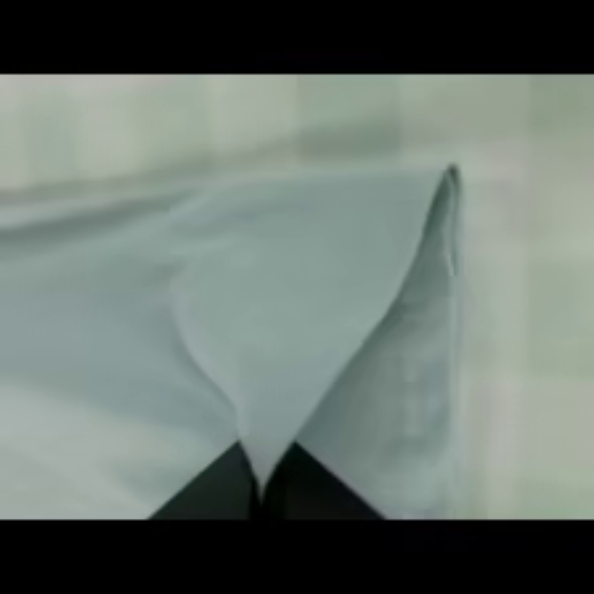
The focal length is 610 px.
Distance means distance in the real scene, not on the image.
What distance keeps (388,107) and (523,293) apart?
7.7cm

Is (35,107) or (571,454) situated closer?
(571,454)

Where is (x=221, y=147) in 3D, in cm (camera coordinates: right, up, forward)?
(-1.5, 7.5, 24.9)

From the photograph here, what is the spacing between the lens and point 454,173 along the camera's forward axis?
204mm

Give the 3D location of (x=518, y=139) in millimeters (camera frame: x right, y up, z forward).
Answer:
(81, 60, 190)

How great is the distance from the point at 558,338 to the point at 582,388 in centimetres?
1.8

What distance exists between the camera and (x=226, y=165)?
250 mm

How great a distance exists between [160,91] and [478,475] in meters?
0.202

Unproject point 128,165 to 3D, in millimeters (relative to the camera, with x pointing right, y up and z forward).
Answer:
(-59, 76, 279)

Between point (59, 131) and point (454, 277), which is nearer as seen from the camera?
point (454, 277)

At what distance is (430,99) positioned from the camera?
0.200 metres

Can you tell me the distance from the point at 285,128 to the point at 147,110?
0.229ft

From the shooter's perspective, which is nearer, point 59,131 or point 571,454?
point 571,454

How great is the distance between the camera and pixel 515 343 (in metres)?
0.208

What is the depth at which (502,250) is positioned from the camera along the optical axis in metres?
0.201

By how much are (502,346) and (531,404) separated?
23 mm

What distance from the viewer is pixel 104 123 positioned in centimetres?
28.0

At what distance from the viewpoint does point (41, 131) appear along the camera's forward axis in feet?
0.999

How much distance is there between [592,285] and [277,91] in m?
0.129

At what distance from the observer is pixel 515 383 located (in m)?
0.212

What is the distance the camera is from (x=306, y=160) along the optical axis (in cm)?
23.0
